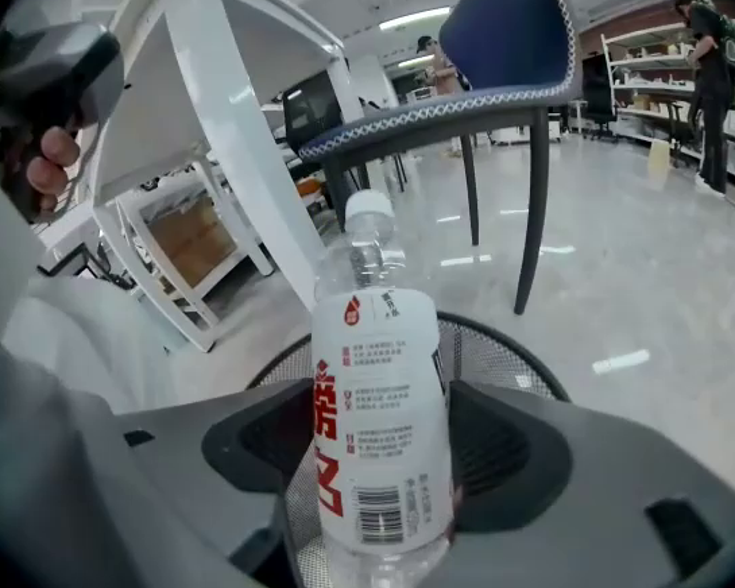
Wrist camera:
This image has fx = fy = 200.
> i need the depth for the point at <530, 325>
0.363 m.
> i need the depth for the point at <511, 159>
1.489 m.
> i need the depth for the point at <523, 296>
0.355 m.
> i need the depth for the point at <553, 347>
0.309 m.
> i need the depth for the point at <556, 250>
0.474 m.
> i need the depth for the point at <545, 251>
0.489 m.
